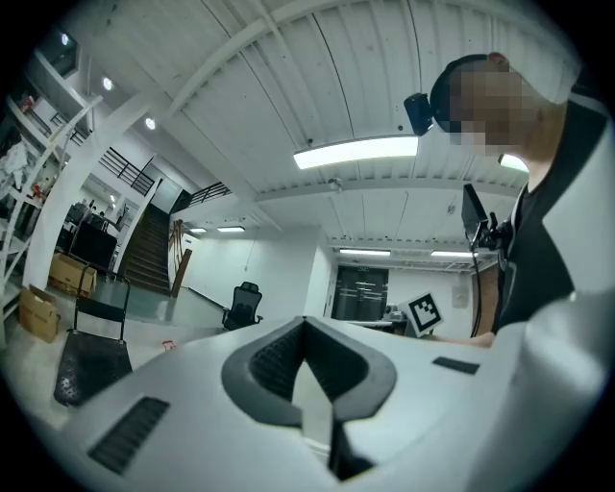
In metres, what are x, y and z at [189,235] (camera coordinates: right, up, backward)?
(-4.610, 0.412, -4.901)

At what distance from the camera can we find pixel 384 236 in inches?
128.54

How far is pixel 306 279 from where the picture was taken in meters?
3.04

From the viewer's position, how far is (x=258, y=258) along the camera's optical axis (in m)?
3.78

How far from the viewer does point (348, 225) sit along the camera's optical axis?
3.18 metres

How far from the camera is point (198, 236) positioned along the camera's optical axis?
5.53 meters

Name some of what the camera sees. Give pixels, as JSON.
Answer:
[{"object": "cart", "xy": [85, 369]}]

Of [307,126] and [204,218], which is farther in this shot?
[204,218]

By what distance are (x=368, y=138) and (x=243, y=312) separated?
2.95 metres

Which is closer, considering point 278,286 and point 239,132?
point 239,132

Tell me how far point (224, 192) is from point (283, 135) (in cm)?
305.4

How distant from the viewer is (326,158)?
4.297ft

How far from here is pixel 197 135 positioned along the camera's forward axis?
4.920 feet

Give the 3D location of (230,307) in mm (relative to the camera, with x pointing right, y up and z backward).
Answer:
(-2038, -1645, -3511)

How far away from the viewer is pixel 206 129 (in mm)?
1469

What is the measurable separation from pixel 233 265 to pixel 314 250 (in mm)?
2499

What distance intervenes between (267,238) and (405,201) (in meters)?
3.31

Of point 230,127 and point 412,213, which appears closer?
point 230,127
